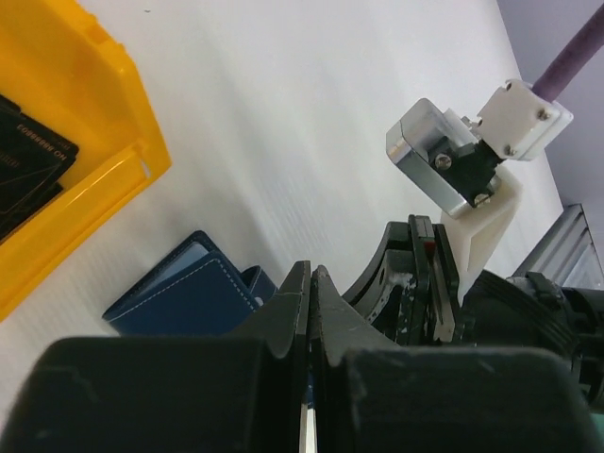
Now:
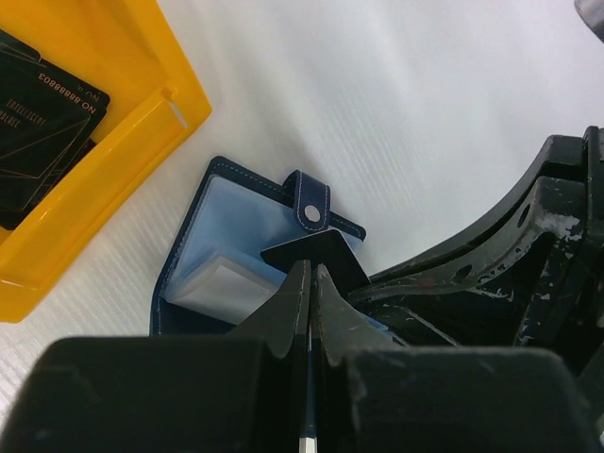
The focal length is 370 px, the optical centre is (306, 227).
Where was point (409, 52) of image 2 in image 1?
[332, 130]
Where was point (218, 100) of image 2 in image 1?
[174, 157]
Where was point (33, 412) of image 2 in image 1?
on the gripper
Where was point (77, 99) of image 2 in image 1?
[51, 148]
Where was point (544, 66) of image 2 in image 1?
hidden
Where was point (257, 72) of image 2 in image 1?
[208, 136]
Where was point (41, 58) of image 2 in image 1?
[21, 111]
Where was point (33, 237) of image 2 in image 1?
[5, 262]
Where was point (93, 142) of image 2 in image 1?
[60, 185]
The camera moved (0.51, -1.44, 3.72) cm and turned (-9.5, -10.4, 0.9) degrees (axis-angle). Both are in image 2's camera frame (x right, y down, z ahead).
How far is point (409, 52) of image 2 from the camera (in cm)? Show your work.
Match in image 1: (332, 130)
Lens distortion: small
Corrected for the turn = (332, 130) rotated by (9.5, 10.4, -0.9) degrees = (403, 55)
Disparity in x = 403 - 409 = -6 px, too small to triangulate
Depth by eye ≈ 25.2 cm
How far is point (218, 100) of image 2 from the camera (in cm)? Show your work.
Match in image 1: (174, 157)
Lens distortion: small
Corrected for the turn = (174, 157) rotated by (9.5, 10.4, -0.9) degrees = (240, 97)
Disparity in x = 240 - 218 = 22 px
Pixels from centre = 240 - 306 = -66 px
Depth = (focal length × move right - pixels from centre × move ahead) / disparity = (370 × 0.51 - (-66) × 3.72) / 22 = (188.7 - (-245.52)) / 22 = 434.22 / 22 = 19.7 cm
